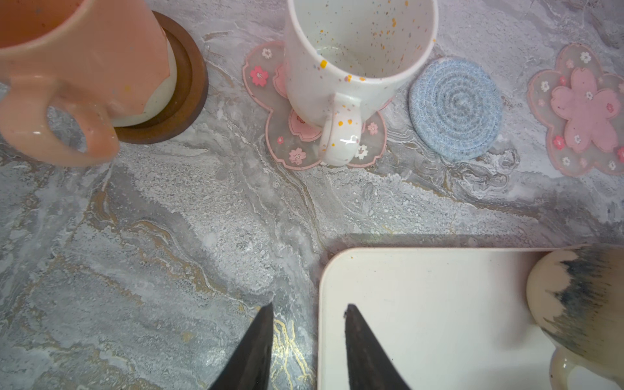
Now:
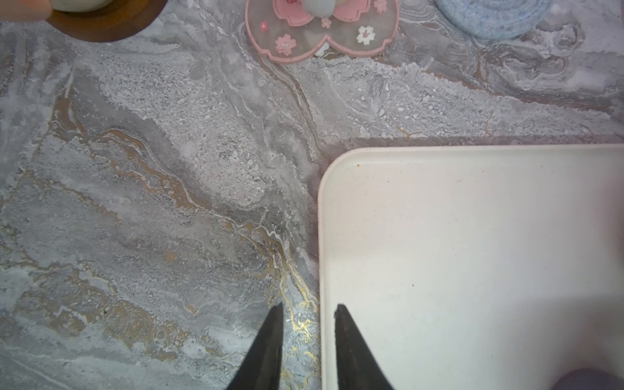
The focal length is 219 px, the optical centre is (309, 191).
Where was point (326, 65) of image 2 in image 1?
[328, 172]
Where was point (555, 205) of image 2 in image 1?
[500, 291]
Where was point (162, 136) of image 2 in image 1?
[187, 227]
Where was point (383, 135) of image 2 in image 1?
[372, 231]
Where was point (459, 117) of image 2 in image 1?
[430, 218]
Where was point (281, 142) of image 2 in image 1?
[289, 235]
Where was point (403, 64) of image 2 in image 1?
[388, 175]
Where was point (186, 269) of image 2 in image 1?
[200, 347]
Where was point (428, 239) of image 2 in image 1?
[405, 319]
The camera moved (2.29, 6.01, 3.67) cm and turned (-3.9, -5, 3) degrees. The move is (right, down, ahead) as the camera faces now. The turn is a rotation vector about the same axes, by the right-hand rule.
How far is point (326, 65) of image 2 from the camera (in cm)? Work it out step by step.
Same point in image 1: (328, 172)
Lens distortion: small, but non-square pixels can throw off triangulation
Depth ≈ 17.2 cm
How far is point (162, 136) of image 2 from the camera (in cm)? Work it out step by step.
Same point in image 1: (187, 227)
Lens distortion: small
Without the rotation = (187, 227) rotated by (3.9, 5, -3) degrees = (213, 216)
Parallax in y = 216 − 136 = 80 px
Pixels from centre = 216 − 191 = 25 px
Depth = (focal length × move down − pixels from centre × move ahead) / parallax = (219 × 6.01 − 25 × 3.67) / 80 = (1316.19 − 91.75) / 80 = 1224.44 / 80 = 15.3 cm
